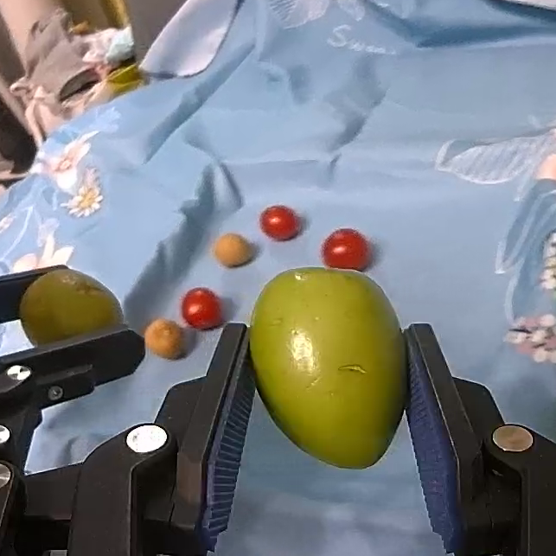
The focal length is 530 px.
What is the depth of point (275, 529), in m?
0.208
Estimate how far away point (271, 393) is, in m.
0.104
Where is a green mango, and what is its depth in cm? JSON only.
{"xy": [329, 359], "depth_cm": 10.0}
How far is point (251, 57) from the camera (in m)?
0.664
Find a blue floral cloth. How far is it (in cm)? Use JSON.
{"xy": [434, 113], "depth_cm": 48.2}
